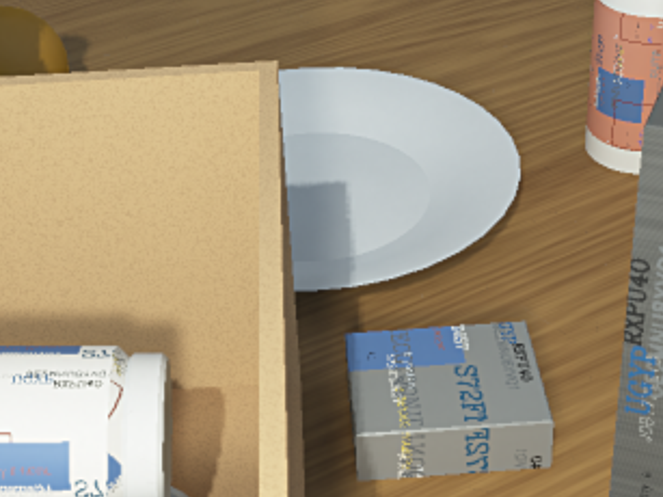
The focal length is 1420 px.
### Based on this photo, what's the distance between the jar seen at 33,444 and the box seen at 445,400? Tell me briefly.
Around 18.9cm.

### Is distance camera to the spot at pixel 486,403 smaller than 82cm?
Yes.

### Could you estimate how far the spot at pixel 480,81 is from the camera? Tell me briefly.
91.3cm, roughly.

